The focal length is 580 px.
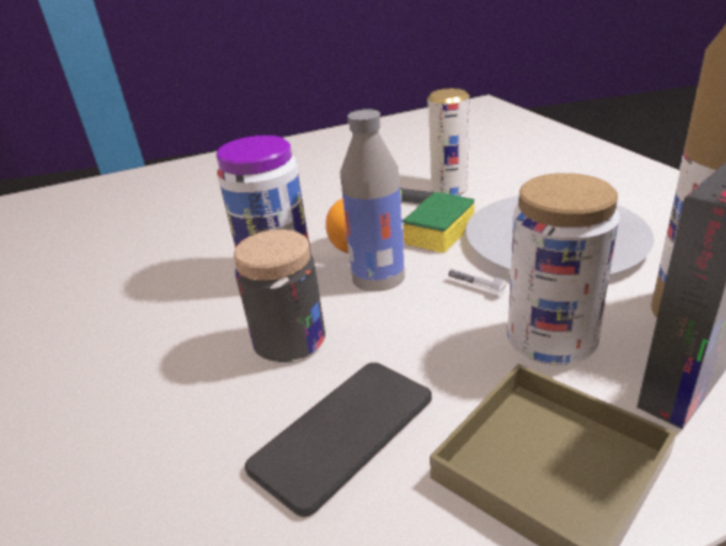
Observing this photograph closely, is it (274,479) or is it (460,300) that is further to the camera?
(460,300)

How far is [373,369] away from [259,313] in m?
0.109

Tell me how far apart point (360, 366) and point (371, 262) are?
0.409ft

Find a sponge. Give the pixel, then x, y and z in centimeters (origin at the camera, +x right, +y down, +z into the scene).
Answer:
(438,222), at (8.7, -5.9, 66.8)

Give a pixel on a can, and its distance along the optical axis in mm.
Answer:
(448, 140), 759 mm

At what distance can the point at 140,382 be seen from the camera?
529 millimetres

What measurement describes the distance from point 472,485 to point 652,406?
0.163 metres

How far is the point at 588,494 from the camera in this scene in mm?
381

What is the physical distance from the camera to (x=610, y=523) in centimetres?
36.1

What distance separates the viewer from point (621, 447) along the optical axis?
41.0cm

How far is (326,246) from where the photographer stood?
71.4 centimetres

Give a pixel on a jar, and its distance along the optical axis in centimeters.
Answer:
(560, 265), 43.8 centimeters

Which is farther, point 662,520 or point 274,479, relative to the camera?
point 274,479

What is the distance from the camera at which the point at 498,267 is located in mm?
638

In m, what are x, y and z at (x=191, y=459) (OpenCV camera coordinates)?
(-0.131, 0.142, 0.445)

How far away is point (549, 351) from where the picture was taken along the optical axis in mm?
482

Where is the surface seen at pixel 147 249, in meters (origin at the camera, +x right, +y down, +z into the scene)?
(-0.274, -0.029, 0.750)

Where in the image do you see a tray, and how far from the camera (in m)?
(555, 466), 0.402 m

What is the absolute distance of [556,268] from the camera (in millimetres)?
440

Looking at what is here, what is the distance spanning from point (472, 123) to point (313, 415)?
75.7 centimetres

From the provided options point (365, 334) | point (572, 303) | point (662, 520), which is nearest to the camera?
point (662, 520)
